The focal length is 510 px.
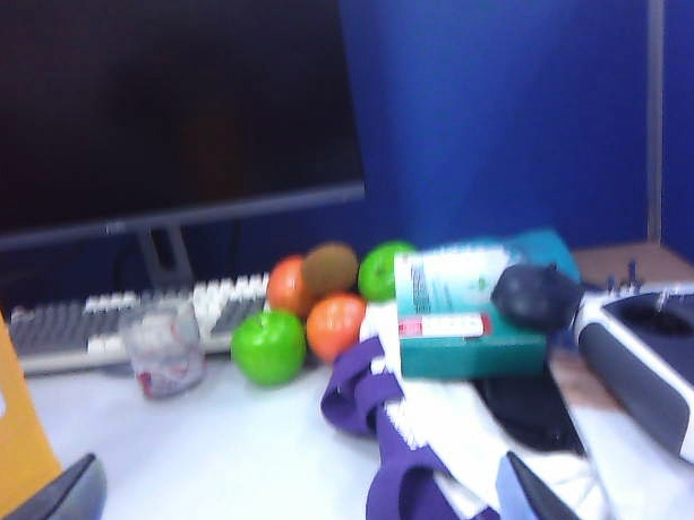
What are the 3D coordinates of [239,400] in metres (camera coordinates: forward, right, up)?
(0.538, -0.112, -0.147)

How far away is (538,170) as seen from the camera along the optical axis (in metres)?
0.69

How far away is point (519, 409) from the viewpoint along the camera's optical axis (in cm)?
36.0

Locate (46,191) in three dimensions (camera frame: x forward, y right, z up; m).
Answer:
(0.622, -0.360, 0.082)

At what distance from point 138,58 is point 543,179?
52.2 centimetres

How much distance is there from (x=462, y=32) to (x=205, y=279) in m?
0.49

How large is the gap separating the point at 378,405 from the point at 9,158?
530mm

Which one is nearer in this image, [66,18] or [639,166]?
[66,18]

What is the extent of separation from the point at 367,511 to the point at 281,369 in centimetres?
22.8

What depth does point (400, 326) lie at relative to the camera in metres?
0.40

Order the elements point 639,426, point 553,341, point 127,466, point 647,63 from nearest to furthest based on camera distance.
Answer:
point 639,426, point 553,341, point 127,466, point 647,63

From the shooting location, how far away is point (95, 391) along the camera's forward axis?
2.014ft

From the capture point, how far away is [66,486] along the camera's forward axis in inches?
3.28

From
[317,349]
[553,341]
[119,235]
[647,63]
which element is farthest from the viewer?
[119,235]

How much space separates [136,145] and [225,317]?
0.753 ft

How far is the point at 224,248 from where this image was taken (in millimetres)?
760

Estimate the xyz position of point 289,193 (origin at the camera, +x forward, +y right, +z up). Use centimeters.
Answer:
(60.1, -6.7, 7.7)

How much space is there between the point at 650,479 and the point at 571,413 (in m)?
0.06

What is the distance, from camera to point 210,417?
51.6 cm

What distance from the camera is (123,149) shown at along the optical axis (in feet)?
1.96

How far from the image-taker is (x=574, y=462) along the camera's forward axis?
324 millimetres

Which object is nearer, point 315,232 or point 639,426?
point 639,426

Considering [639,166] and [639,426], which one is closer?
[639,426]
